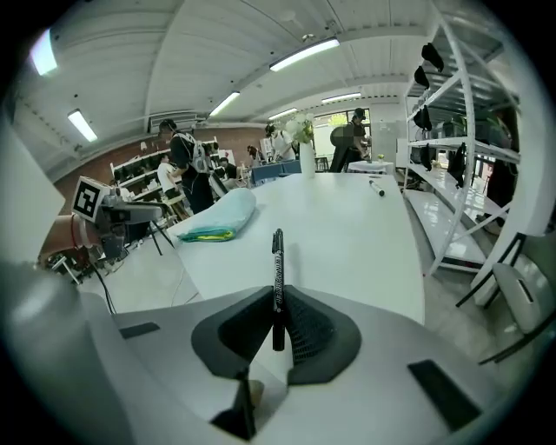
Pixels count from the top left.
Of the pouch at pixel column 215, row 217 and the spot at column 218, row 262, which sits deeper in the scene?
the pouch at pixel column 215, row 217
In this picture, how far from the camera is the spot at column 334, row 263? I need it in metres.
Roughly 0.154 metres.
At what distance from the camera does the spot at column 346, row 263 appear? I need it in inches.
It's 5.9 inches away.
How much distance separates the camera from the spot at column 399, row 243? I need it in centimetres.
Looks like 15.2 centimetres.
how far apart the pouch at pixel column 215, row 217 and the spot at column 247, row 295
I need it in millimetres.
It's about 234 millimetres.
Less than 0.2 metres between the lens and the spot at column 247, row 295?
Yep
